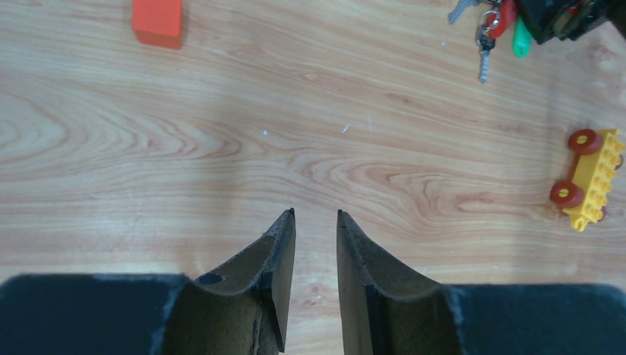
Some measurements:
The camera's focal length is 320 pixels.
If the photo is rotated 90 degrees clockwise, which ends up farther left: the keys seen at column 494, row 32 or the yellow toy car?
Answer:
the yellow toy car
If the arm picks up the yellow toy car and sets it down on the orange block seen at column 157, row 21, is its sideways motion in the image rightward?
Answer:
no
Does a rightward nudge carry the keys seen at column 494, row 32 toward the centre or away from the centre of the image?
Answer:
away from the centre
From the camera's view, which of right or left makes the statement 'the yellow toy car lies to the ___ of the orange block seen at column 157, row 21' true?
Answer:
right
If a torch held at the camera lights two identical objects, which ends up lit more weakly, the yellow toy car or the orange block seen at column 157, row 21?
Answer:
the yellow toy car
